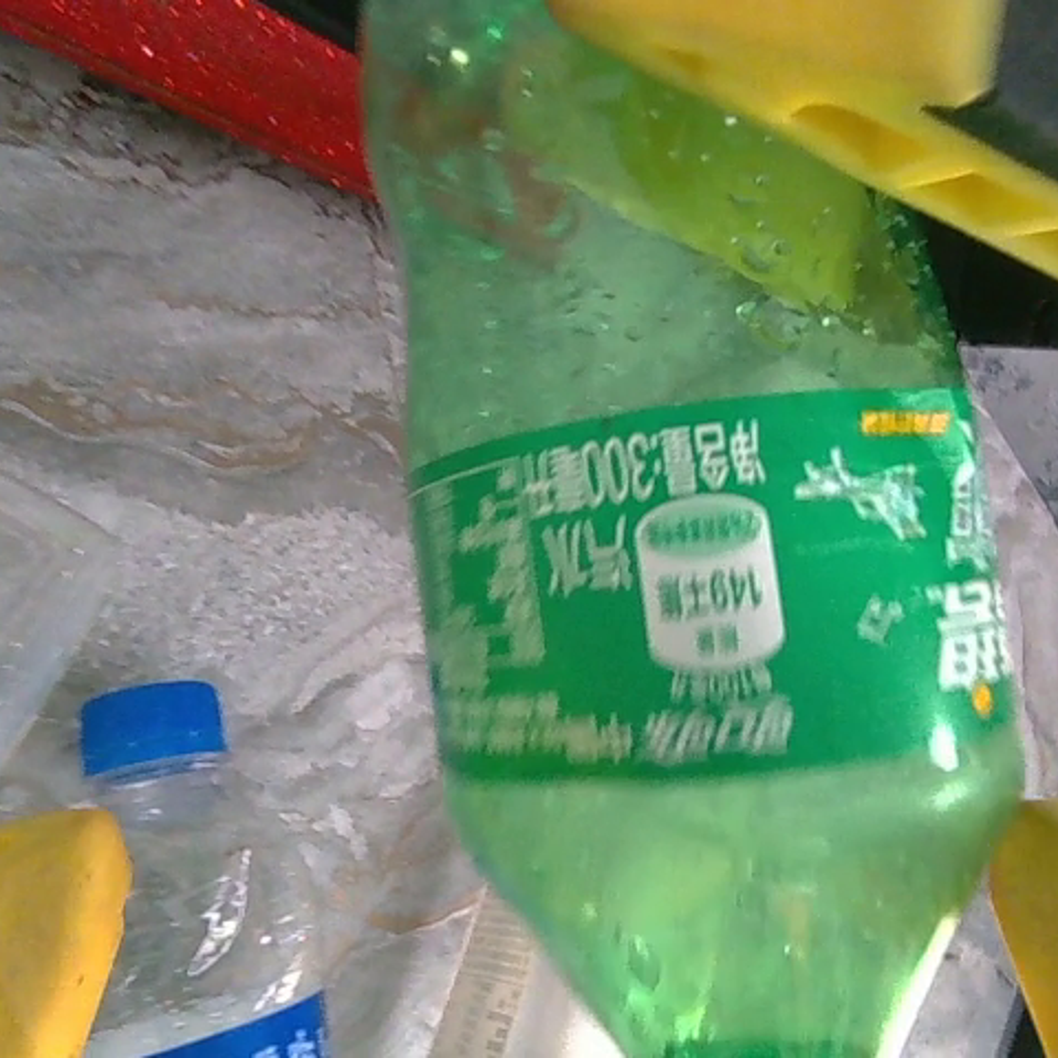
How far into the scene is the blue-capped bottle at pixel (214, 979), counting from the camera? Answer in a sentence. -> The distance from the camera to the blue-capped bottle at pixel (214, 979) is 16.4 cm.
How far into the scene is the blue cap at pixel (157, 721), counting from the camera? Answer in a sentence. -> The distance from the camera to the blue cap at pixel (157, 721) is 18.6 cm.
For the log: distance between the blue-capped bottle at pixel (214, 979) and the blue cap at pixel (157, 721)? Answer in a sentence. -> Measured in 3D, the distance from the blue-capped bottle at pixel (214, 979) to the blue cap at pixel (157, 721) is 5.4 cm.
